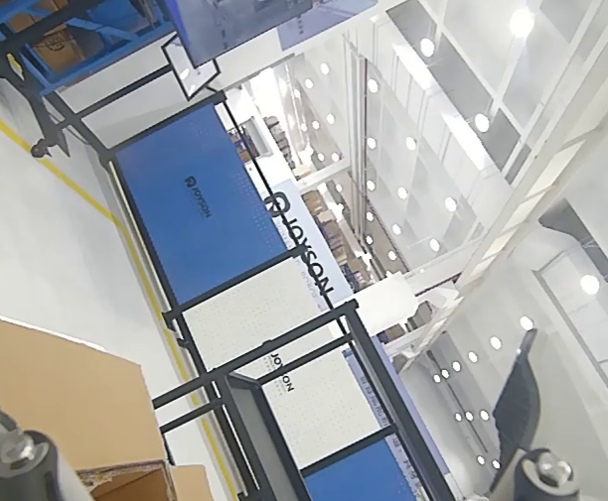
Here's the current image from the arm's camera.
d(the spot at pixel (183,76), the spot at pixel (251,31)) (m): 0.51
camera depth of the spot at pixel (100,65) (m): 3.27
farthest of the spot at pixel (383,70) and the spot at pixel (180,237): spot at pixel (383,70)
depth at the spot at pixel (600,228) (m): 5.28
3D dist the spot at pixel (219,106) to the spot at pixel (383,70) (m): 2.34
point-to-point distance the spot at pixel (100,65)–the spot at pixel (600,228) (m): 5.12
camera-to-spot at pixel (251,31) distance (m): 2.99
